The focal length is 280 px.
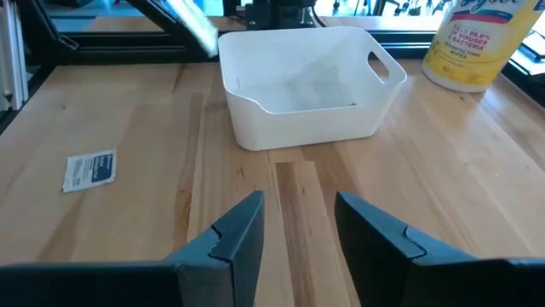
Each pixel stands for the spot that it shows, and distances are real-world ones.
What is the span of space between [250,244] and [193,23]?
427 millimetres

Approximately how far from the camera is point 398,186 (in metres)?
0.296

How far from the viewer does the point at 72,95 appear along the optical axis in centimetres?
37.5

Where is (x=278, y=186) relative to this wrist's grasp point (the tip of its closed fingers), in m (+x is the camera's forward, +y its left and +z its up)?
(0.180, 0.011, -0.014)

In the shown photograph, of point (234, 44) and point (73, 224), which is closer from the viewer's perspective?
point (73, 224)

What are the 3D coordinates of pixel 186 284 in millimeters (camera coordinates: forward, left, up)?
(37, 12, -18)

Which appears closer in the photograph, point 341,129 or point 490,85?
point 341,129

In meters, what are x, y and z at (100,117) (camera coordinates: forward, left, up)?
(0.348, 0.226, 0.048)

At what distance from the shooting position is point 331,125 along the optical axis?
31.2cm

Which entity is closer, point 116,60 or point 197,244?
point 197,244

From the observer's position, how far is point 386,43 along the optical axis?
0.513m

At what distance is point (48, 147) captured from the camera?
31.1 centimetres

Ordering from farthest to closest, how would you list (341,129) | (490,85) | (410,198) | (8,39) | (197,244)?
(490,85) → (8,39) → (341,129) → (410,198) → (197,244)

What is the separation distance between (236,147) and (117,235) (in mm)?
148

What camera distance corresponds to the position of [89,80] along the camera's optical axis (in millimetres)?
402

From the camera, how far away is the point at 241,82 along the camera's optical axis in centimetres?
39.3

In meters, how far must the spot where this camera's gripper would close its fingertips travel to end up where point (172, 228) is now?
0.185

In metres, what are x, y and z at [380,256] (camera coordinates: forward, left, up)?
(0.069, -0.026, -0.025)

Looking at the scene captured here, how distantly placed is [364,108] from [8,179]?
378 millimetres

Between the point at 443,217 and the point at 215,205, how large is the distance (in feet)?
0.736

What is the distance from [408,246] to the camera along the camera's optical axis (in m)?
0.063

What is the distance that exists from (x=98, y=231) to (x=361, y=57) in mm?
362

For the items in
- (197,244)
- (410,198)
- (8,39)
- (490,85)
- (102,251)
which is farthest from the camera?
(490,85)

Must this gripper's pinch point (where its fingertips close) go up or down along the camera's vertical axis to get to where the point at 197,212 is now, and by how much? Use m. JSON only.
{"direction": "down", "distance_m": 0.037}

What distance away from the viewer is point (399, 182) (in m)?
0.299

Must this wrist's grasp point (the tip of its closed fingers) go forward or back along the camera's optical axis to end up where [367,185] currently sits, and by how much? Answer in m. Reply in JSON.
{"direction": "forward", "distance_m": 0.186}

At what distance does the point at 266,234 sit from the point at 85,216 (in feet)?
0.559
